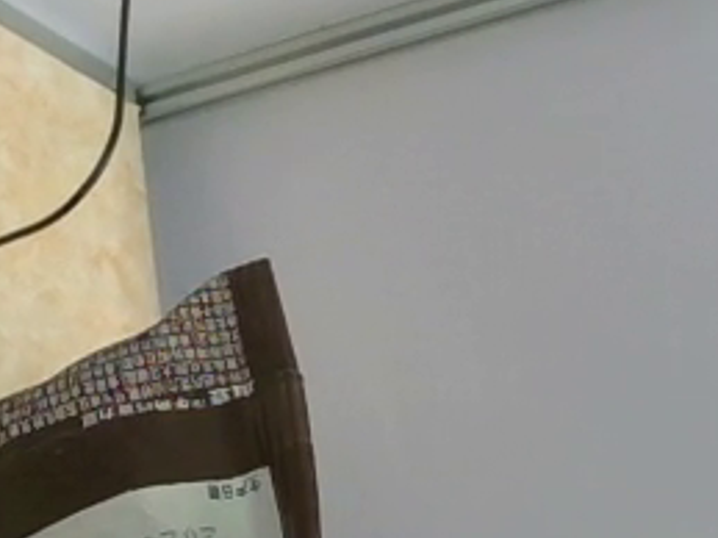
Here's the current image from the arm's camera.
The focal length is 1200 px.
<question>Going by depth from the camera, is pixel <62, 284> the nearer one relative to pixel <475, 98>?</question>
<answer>Yes.</answer>
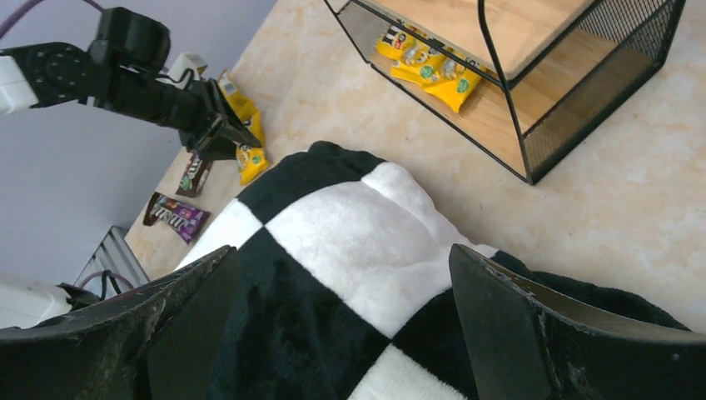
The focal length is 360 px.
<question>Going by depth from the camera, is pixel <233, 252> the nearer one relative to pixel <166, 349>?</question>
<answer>No.</answer>
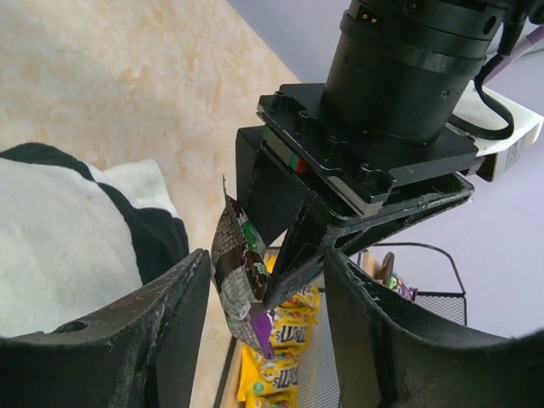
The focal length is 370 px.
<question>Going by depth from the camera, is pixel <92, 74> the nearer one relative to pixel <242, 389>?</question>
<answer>Yes.</answer>
